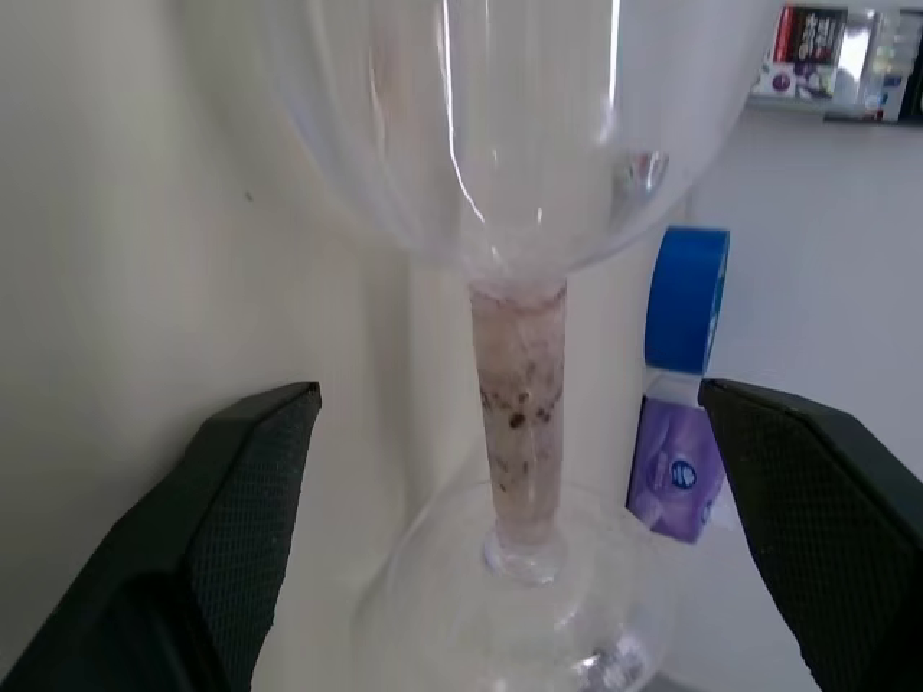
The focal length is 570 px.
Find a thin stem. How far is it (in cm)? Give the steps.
Position in the image: (519, 389)
Opposite edges: (484, 416), (561, 411)
Size in pixels = √((561 − 484)² + (416 − 411)²) = 77 px
Real size ≈ 1.4 cm
Distance from the camera = focal length × real size ÷ size in pixels = 570 × 1.4 ÷ 77 = 10.4 cm
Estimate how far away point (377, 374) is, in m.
0.14
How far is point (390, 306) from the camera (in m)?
0.13
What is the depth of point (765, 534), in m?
0.08
